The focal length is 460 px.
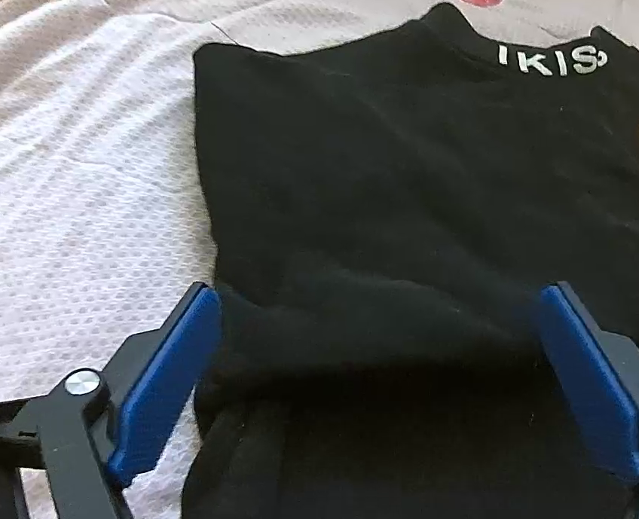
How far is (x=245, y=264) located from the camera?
16.0cm

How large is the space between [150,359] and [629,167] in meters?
0.229

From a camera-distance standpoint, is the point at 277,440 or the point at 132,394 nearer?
the point at 132,394

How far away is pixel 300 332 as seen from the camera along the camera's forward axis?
14.0cm

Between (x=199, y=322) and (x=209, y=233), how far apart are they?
78mm

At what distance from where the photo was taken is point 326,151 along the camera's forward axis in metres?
0.180

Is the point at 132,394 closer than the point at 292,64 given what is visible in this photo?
Yes

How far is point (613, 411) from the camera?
0.070 metres

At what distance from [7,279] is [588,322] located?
20.5 cm

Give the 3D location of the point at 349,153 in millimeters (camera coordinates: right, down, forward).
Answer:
(12, -42, 180)

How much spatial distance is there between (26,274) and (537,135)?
9.82 inches

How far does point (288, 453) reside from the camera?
5.27 inches

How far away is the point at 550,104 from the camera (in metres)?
0.228

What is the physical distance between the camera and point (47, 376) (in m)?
0.145

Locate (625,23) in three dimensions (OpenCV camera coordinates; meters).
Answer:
(0.256, -0.190, 0.290)

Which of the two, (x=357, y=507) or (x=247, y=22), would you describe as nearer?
(x=357, y=507)

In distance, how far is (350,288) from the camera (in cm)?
14.9

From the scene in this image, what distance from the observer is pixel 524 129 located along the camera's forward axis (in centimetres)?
21.5

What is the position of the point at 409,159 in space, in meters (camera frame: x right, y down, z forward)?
(0.036, -0.040, 0.182)

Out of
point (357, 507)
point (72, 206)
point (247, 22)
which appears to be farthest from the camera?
point (247, 22)

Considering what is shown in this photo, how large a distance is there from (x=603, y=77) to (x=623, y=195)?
109 mm

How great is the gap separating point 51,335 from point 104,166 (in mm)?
81

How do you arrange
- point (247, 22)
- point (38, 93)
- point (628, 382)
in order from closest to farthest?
point (628, 382) → point (38, 93) → point (247, 22)
